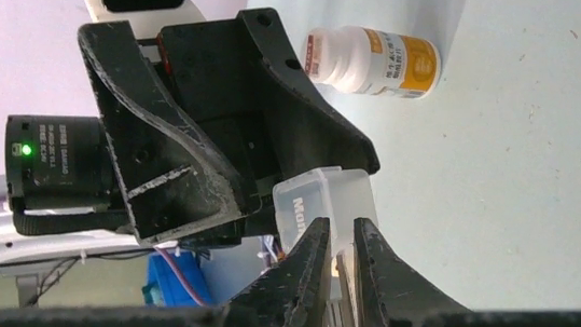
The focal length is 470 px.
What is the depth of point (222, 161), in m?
0.155
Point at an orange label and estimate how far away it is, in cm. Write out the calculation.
Location: (422, 55)
Edges: (419, 39), (419, 90)
Apparent size = 90 - 39 = 51 px
Actual size: about 4.0 cm
Depth = focal length * actual size / apparent size = 470 * 4.0 / 51 = 36.9 cm
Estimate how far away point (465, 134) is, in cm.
35.6
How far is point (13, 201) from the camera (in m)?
0.251
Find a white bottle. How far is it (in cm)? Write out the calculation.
Location: (364, 60)
Edges: (367, 94), (376, 30)
Apparent size = sqrt((376 - 367)^2 + (94 - 30)^2) = 65 px
Actual size: about 4.7 cm
Depth = focal length * actual size / apparent size = 470 * 4.7 / 65 = 34.0 cm
